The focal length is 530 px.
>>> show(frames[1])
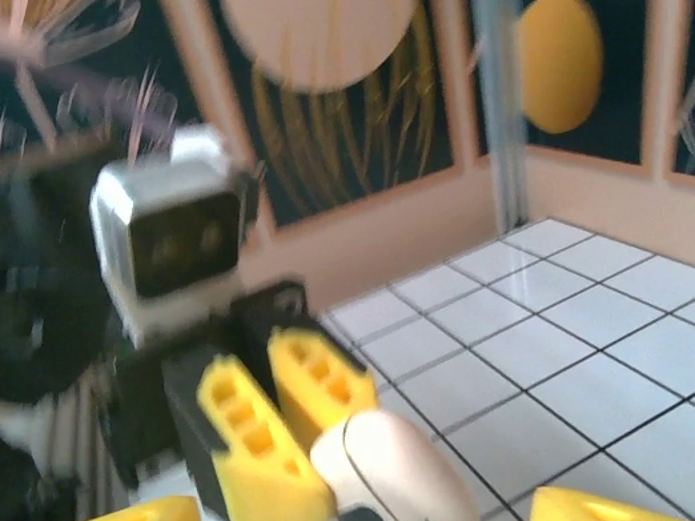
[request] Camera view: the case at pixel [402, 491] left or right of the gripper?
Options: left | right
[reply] right
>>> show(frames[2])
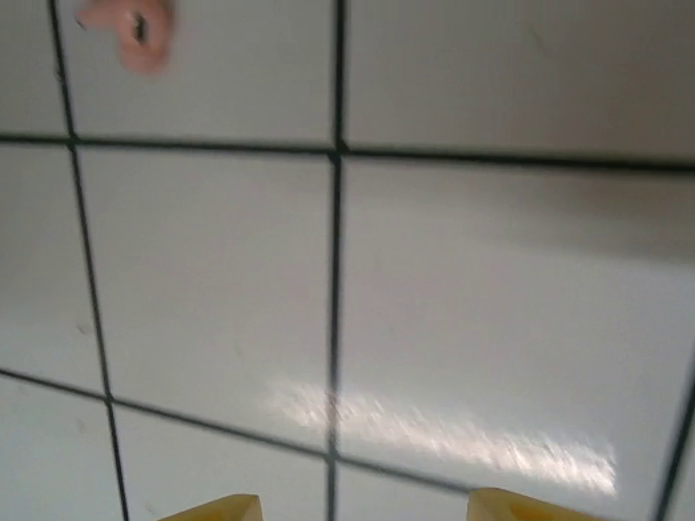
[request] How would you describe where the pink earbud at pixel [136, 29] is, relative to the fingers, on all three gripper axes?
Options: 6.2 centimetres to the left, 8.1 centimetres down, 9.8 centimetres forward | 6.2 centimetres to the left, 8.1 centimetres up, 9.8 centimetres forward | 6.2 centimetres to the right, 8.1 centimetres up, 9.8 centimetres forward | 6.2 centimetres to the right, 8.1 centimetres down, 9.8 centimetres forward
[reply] 6.2 centimetres to the left, 8.1 centimetres up, 9.8 centimetres forward
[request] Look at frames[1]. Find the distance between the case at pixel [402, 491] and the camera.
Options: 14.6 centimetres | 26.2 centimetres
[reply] 14.6 centimetres
